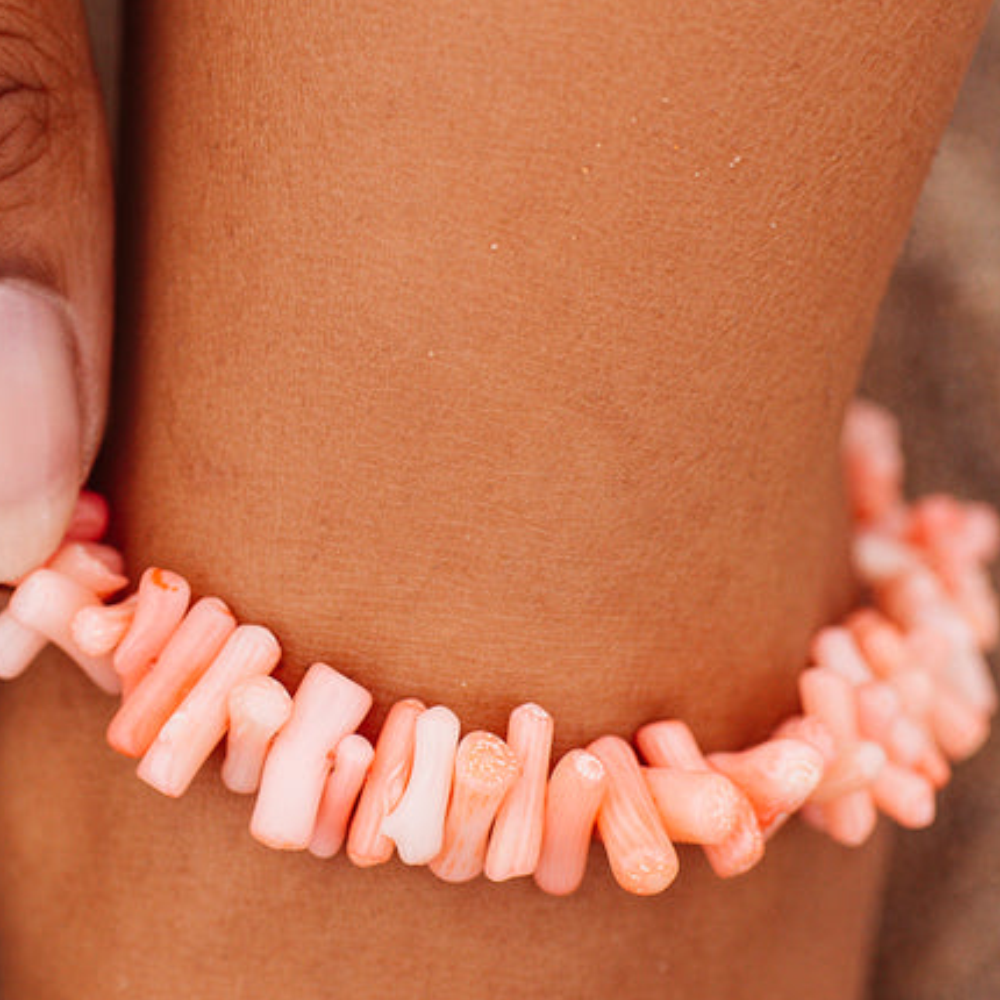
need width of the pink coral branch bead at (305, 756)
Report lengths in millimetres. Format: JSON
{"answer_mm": 4}
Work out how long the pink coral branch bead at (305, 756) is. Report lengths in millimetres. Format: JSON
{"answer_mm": 12}
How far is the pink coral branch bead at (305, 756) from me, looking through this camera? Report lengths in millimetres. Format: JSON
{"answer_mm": 178}
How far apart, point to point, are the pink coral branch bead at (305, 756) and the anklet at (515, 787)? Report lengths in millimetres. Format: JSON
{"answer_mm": 14}
